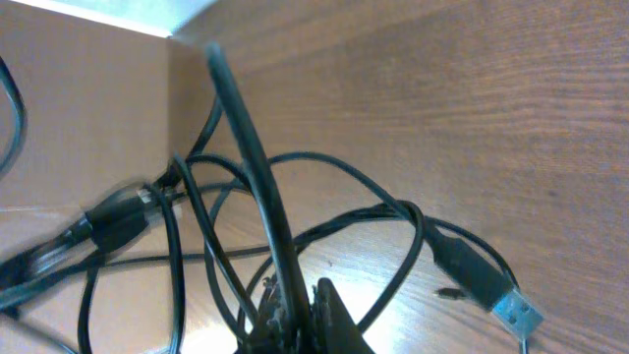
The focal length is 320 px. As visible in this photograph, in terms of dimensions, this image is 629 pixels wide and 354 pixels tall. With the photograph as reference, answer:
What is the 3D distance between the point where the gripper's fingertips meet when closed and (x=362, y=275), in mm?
267

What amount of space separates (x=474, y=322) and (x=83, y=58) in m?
0.87

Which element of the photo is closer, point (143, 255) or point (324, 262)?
point (324, 262)

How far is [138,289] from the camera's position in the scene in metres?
0.81

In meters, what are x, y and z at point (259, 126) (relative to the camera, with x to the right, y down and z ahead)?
(-0.080, -0.077, 0.493)

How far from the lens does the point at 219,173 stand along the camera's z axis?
0.61 metres

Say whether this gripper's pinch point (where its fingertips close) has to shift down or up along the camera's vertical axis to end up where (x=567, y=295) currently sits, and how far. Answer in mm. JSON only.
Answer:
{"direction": "down", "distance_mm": 45}

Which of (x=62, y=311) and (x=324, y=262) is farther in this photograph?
(x=62, y=311)

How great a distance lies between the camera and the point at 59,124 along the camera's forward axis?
684 millimetres

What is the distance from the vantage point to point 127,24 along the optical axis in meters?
0.75

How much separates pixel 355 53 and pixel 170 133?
622mm

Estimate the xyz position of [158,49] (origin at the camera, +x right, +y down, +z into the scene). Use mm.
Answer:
(-390, -322, 807)

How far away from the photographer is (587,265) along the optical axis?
0.20m

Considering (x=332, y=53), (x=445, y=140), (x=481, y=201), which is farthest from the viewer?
(x=332, y=53)

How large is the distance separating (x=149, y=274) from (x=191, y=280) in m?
0.17

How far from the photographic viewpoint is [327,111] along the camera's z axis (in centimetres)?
38.0

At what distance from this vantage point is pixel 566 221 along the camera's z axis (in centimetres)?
21.1

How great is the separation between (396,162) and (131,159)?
70.7 cm

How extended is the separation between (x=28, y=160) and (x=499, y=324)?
85.3 centimetres

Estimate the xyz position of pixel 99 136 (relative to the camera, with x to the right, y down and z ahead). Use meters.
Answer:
(-0.492, -0.093, 0.734)

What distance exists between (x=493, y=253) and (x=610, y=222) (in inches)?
2.88

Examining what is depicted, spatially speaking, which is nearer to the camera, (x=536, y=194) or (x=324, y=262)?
(x=536, y=194)

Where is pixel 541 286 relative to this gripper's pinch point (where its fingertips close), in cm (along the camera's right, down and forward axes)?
(16.2, 4.3, 12.8)

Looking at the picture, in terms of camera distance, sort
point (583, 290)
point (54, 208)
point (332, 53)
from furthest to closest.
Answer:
1. point (54, 208)
2. point (332, 53)
3. point (583, 290)

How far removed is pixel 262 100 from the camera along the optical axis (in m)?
0.48

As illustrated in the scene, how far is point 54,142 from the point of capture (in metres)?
0.68

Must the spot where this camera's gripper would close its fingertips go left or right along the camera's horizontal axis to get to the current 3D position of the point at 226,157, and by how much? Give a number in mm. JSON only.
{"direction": "left", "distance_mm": 155}
